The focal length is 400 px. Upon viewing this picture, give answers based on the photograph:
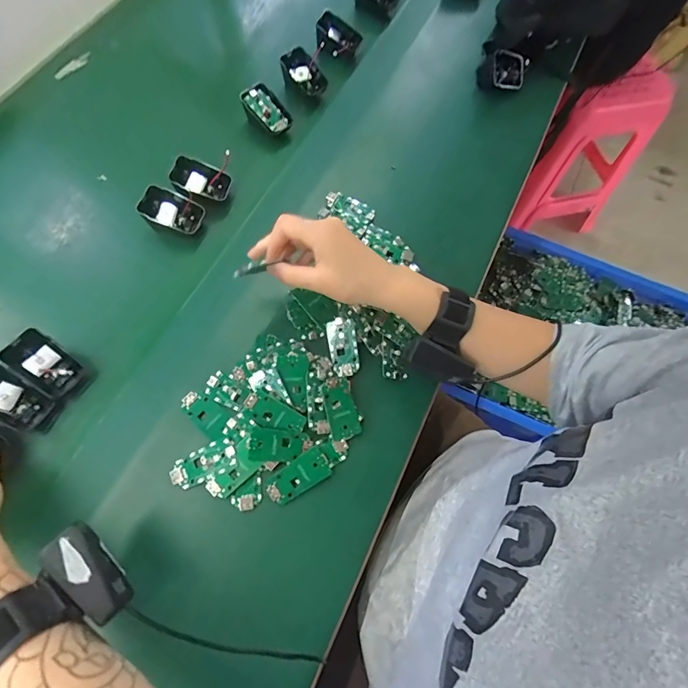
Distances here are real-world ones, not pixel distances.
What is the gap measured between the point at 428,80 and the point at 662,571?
0.76m

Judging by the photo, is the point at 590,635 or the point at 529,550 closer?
the point at 590,635

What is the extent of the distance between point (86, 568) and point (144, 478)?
0.11m

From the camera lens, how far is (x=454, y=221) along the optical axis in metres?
0.98

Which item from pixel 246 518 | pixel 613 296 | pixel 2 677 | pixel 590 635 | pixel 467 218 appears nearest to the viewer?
pixel 590 635

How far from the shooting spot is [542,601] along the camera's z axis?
23.2cm

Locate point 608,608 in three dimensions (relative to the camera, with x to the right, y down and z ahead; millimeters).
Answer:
(127, 127, 193)

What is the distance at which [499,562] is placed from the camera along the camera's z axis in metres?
0.27

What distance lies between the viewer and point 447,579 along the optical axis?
0.37 metres

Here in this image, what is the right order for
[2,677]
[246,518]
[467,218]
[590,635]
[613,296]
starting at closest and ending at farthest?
[590,635], [2,677], [246,518], [613,296], [467,218]

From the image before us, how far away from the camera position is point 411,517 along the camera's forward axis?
1.500ft

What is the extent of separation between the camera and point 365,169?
0.93 m

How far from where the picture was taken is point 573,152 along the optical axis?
108.6 cm

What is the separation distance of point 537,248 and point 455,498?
61.8 centimetres

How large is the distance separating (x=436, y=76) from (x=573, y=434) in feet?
2.08

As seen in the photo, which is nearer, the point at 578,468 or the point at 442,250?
the point at 578,468

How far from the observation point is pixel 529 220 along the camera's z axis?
4.473 feet

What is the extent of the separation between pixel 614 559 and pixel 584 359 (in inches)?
8.12

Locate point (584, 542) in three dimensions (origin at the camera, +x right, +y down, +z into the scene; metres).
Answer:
(0.141, 0.116, 0.237)

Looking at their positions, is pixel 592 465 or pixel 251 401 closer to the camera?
pixel 592 465

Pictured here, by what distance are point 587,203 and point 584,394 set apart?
1243 mm

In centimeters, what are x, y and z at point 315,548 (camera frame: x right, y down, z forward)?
(-2.8, 20.3, 40.0)

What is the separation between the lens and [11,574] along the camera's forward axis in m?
0.28
